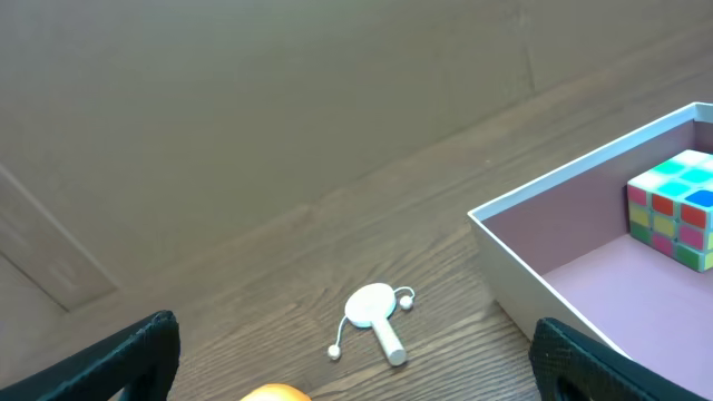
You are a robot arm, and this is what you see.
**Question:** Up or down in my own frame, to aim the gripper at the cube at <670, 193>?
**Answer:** down

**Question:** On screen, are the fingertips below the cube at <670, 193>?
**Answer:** yes

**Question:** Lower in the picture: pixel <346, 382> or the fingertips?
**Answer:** pixel <346, 382>

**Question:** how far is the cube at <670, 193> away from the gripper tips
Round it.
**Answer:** 27 cm

